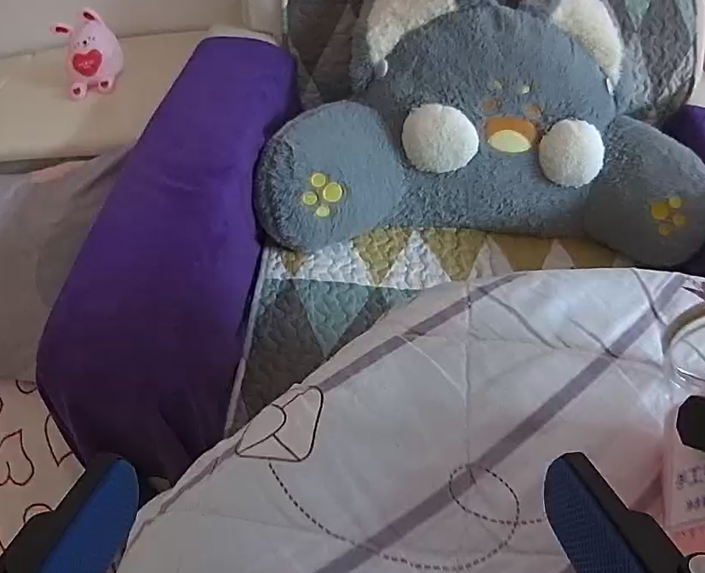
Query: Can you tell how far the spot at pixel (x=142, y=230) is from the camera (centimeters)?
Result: About 48.2 cm from the camera.
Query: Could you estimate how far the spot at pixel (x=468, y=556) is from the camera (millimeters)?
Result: Around 180 mm.
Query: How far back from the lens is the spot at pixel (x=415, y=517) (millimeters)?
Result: Looks like 191 mm.
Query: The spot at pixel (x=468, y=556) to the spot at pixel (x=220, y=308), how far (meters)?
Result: About 0.393 m.
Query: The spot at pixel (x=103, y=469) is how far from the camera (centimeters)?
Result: Around 9.6 cm.
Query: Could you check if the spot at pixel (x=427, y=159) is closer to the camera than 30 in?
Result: yes
